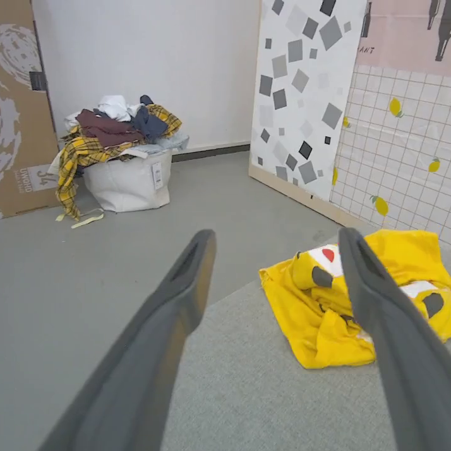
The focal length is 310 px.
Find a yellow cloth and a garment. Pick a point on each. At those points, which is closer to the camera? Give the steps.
Yellow cloth: at (301, 282), depth: about 36.4 cm
Garment: at (113, 131), depth: about 109.3 cm
Depths: 36.4 < 109.3
Answer: yellow cloth
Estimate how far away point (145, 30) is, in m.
1.388
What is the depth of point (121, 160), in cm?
115.0
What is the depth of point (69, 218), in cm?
120.4
